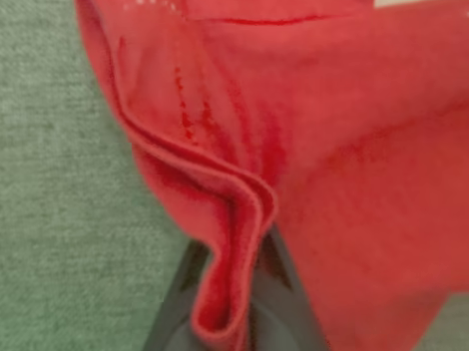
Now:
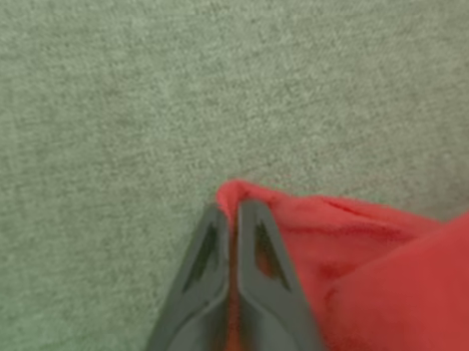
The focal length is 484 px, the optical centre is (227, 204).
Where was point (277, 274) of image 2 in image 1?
on the gripper
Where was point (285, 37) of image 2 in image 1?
out of view
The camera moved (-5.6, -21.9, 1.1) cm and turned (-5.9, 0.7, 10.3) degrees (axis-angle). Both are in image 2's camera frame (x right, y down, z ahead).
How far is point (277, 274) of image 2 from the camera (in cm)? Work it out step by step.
Match in image 1: it moves with the camera, so can't triangulate
Estimated depth ≈ 8.9 cm
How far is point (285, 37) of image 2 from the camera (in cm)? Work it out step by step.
Match in image 1: out of view, so can't triangulate
Estimated depth ≈ 11.0 cm
